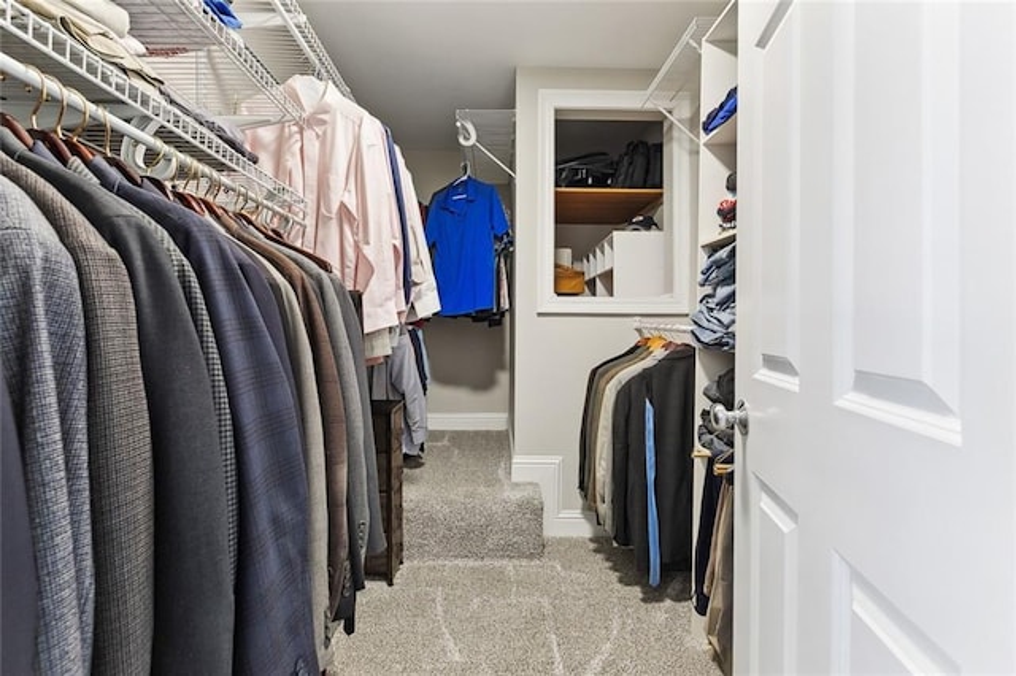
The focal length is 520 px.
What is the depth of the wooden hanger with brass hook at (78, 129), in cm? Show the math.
Endpoints: (77, 91), (77, 156)
True size ≈ 8.4 cm
Apparent size = 156 - 91 = 65 px
Distance from the camera = focal length · true size / apparent size = 520 · 8.4 / 65 = 67.2 cm
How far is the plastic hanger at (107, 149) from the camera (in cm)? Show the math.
Endpoints: (96, 105), (134, 185)
True size ≈ 12.3 cm
Apparent size = √((134 - 96)² + (185 - 105)²) = 89 px
Distance from the camera = focal length · true size / apparent size = 520 · 12.3 / 89 = 71.9 cm
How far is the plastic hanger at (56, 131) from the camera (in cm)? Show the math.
Endpoints: (34, 70), (65, 166)
True size ≈ 12.4 cm
Apparent size = √((65 - 34)² + (166 - 70)²) = 101 px
Distance from the camera = focal length · true size / apparent size = 520 · 12.4 / 101 = 63.8 cm
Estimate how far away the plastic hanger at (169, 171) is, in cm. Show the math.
Endpoints: (165, 154), (160, 193)
True size ≈ 6.4 cm
Apparent size = √((165 - 160)² + (193 - 154)²) = 39 px
Distance from the camera = focal length · true size / apparent size = 520 · 6.4 / 39 = 85.3 cm
